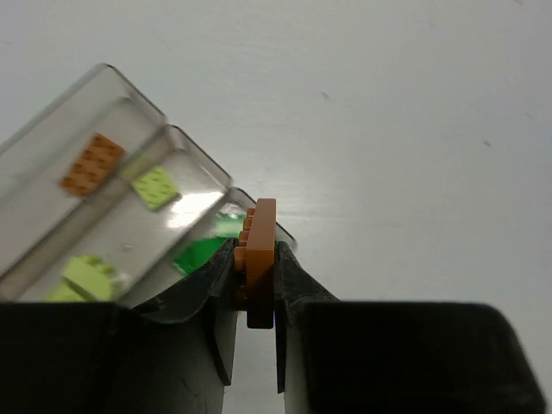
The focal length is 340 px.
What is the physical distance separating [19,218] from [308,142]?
11.86 inches

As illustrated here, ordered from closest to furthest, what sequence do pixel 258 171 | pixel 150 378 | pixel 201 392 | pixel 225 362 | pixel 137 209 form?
pixel 150 378 → pixel 201 392 → pixel 225 362 → pixel 137 209 → pixel 258 171

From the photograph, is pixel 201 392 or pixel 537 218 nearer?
pixel 201 392

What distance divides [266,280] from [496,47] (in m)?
0.483

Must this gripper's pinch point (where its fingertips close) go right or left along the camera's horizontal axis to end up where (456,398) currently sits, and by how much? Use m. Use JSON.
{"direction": "right", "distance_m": 0.021}

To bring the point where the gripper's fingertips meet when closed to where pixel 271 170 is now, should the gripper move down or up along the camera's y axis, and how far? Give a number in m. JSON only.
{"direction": "up", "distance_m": 0.060}

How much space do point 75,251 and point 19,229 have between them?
5.6cm

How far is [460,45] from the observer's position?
0.419 metres

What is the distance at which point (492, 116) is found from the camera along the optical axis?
0.412 metres

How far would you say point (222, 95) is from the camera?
36.9 centimetres

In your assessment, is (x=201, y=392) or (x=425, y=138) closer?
(x=201, y=392)

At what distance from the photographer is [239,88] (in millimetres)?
372

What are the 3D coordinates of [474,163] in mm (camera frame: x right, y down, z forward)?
(245, -56, 400)

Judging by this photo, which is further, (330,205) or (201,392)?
(330,205)

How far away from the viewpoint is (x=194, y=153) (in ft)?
1.096

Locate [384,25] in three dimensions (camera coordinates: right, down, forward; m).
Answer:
(0.139, -0.225, 0.407)

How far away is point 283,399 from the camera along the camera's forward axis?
0.077 meters

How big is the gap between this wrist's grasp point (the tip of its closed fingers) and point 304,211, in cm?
22.0

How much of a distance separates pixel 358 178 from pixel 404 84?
0.133m

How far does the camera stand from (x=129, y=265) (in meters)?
0.332

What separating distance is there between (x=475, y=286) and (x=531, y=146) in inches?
7.57

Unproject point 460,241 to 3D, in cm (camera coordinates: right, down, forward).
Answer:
(21.8, 3.5, 38.5)

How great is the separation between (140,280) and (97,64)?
0.759ft

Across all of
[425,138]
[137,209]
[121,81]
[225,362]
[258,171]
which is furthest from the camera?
[425,138]

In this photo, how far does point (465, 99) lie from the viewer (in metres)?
0.410

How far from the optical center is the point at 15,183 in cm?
31.9

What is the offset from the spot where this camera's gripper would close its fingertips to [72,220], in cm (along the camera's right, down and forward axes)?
(-16.4, -0.8, 13.8)
